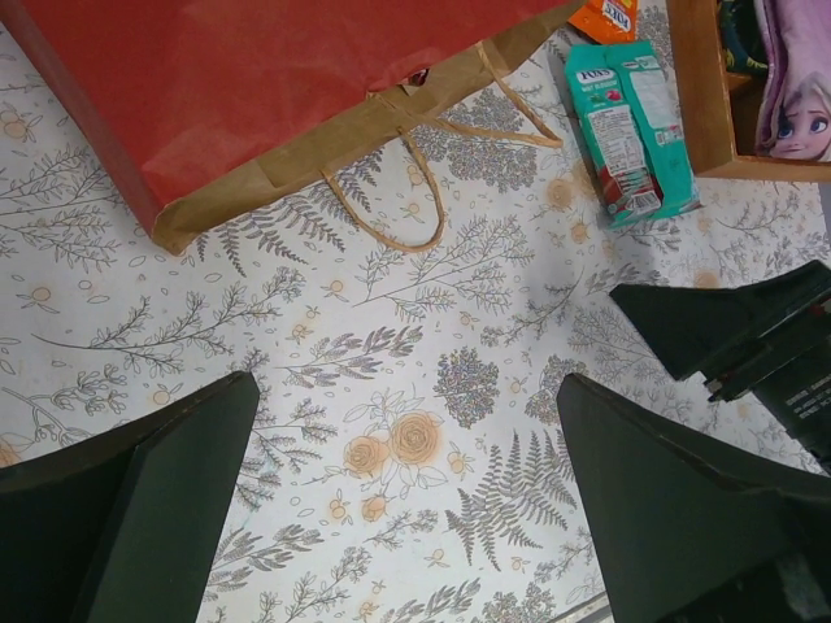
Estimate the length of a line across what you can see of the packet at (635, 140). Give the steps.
Actual size ≈ 17.0 cm
Opposite edges: (606, 45), (659, 217)
Size in pixels = √((659 - 606)² + (217 - 45)²) = 180 px
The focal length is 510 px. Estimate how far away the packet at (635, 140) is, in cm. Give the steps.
Depth = focal length × actual size / size in pixels = 510 × 17.0 / 180 = 48.2 cm
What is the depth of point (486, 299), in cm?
41.5
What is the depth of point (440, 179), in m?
0.41
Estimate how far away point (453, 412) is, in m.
0.40
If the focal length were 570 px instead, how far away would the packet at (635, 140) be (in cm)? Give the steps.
Depth = focal length × actual size / size in pixels = 570 × 17.0 / 180 = 53.8 cm
